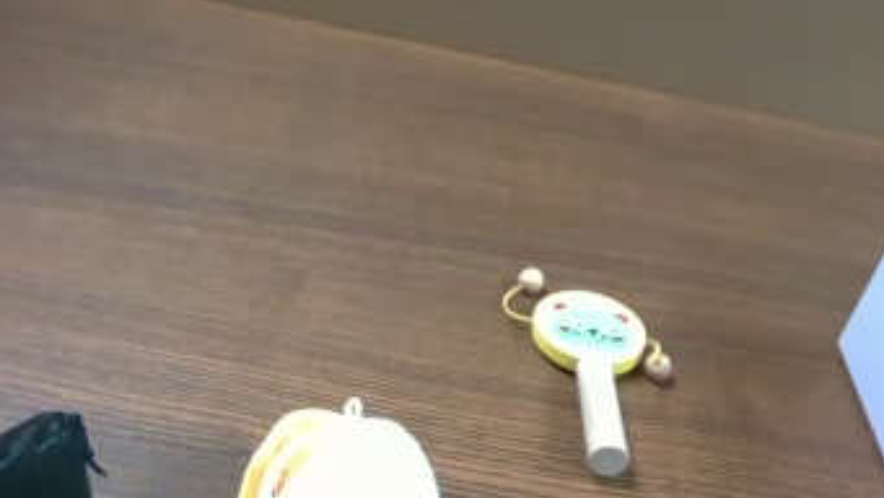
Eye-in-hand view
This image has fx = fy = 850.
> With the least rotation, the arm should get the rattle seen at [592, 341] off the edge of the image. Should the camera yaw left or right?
left
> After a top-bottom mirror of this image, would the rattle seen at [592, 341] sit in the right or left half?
right
